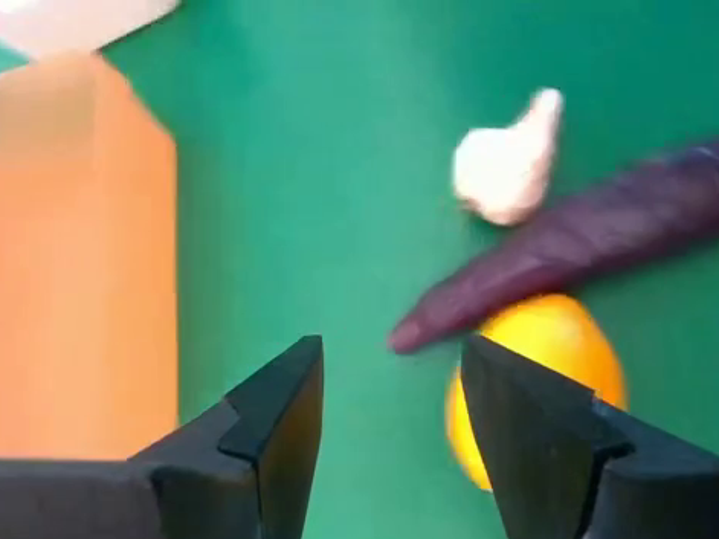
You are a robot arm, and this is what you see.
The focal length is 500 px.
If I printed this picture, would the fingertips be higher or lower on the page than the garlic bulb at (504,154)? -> In the picture, the fingertips appear lower than the garlic bulb at (504,154).
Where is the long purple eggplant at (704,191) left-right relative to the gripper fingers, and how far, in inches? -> 4.4 inches right, more or less.
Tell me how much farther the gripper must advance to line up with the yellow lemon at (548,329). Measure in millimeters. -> About 63 millimeters, forward only.
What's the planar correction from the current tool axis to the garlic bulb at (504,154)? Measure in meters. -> Move 0.051 meters right and 0.035 meters up.
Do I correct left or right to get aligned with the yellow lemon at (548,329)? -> Pretty sure it's right.
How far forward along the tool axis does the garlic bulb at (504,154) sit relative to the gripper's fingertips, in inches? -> 4.2 inches.
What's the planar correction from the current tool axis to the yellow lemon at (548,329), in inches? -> Go 2.4 inches right and 0.8 inches down.
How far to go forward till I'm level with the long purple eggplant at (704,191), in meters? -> Around 0.074 meters to go.
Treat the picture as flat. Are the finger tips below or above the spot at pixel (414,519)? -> In the picture, the finger tips are above the spot at pixel (414,519).
